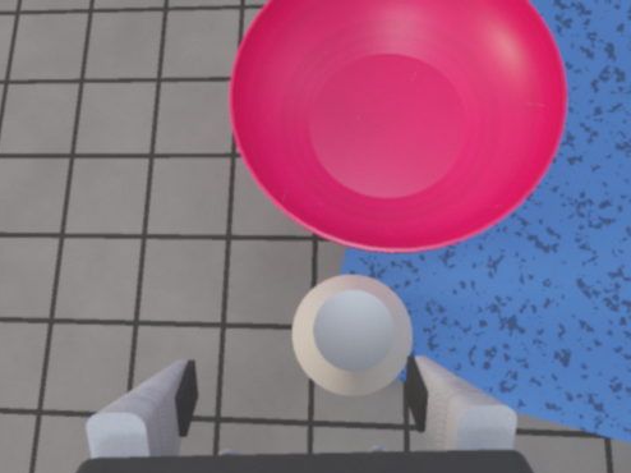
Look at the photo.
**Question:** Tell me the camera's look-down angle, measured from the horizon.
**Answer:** 77°

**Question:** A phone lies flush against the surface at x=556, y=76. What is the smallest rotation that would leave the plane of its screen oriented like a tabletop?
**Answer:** 78°

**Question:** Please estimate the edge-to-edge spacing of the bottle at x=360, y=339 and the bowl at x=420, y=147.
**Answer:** 1.9 centimetres

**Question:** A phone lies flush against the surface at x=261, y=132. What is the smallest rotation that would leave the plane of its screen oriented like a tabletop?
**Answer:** 44°

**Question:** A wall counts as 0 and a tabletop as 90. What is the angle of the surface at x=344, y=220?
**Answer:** 53°

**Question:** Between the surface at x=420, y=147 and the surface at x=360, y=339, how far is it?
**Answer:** 17.5 centimetres

